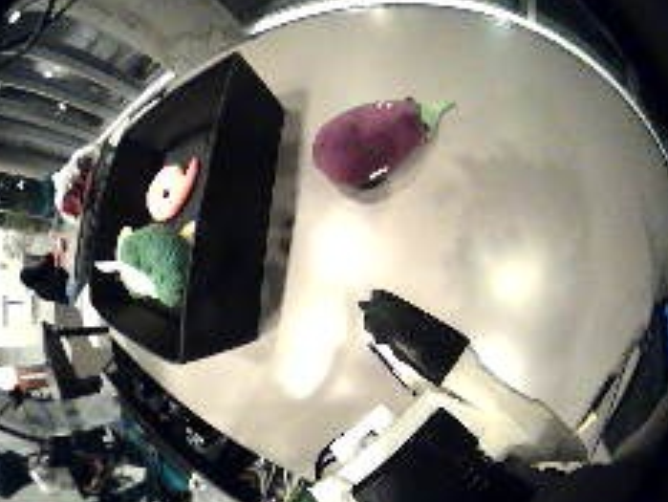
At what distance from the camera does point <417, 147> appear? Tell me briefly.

The camera's distance to point <417, 147> comes out to 23.4 cm.

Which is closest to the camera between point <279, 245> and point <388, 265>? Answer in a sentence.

When point <279, 245> and point <388, 265> are compared by distance to the camera, the closer is point <388, 265>.

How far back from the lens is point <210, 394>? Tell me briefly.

The distance between the lens and point <210, 394> is 29.9 cm.

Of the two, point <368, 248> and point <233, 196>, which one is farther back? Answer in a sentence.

Seen from the camera, of point <368, 248> and point <233, 196> the further one is point <368, 248>.

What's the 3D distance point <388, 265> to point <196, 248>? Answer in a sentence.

The actual distance between point <388, 265> and point <196, 248> is close to 21.2 cm.

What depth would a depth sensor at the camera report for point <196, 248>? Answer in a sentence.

Seen from the camera, point <196, 248> lies at a depth of 17.9 cm.

